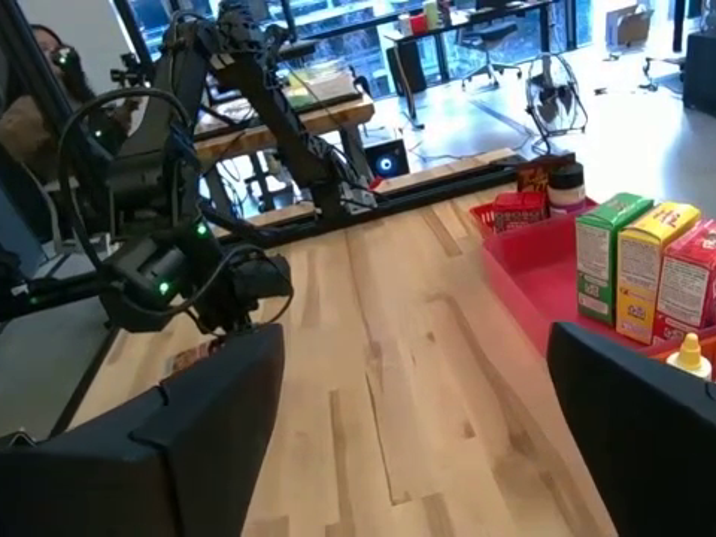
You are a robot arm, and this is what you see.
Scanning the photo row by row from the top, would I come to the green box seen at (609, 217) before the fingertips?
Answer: Yes.
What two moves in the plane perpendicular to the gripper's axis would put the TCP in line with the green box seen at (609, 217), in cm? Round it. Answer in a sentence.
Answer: Move the gripper 21 cm to the right and 7 cm down.
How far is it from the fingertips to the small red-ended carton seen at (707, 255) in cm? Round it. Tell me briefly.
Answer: About 38 cm straight-line.
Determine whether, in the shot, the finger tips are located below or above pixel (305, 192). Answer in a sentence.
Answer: In the shot, the finger tips are below pixel (305, 192).
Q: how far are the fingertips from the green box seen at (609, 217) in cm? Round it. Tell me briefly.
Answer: I estimate 42 cm.
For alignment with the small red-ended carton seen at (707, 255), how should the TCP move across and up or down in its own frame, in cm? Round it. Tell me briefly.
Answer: You'd move 25 cm to the right and 7 cm down.
